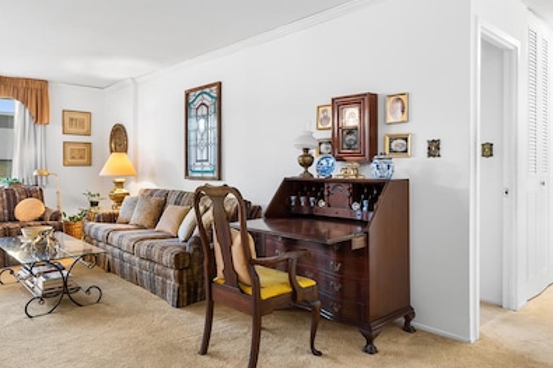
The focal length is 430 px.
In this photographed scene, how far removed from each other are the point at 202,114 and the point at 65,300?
2583 millimetres

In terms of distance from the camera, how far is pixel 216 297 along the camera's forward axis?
8.76 ft

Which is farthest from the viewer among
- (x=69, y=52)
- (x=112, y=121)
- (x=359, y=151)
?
(x=112, y=121)

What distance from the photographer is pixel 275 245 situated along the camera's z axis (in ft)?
11.1

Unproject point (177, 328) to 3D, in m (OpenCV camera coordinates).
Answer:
(-0.73, 1.05, 3.05)

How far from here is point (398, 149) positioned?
329 cm

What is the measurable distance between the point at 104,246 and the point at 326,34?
3.19 metres

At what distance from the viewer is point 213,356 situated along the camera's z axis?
8.63ft

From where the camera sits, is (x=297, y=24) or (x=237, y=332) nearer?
(x=237, y=332)

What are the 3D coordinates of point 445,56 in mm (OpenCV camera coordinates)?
(1134, -868, 3055)

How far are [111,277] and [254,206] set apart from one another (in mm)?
1676

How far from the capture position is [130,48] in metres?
4.68

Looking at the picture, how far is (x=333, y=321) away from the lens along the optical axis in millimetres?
3086

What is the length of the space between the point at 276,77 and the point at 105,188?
403 centimetres

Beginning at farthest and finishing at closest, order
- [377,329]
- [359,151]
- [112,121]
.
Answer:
1. [112,121]
2. [359,151]
3. [377,329]

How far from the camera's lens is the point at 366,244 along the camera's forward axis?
2.83m

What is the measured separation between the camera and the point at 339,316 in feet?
9.76

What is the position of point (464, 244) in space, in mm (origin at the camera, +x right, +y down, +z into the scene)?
(1226, 398, 3016)

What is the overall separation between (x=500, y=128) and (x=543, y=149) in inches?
29.2

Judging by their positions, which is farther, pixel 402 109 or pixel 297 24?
pixel 297 24

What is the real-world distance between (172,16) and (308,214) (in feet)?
7.00

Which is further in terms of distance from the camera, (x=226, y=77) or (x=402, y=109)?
(x=226, y=77)

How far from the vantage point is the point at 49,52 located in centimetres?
469
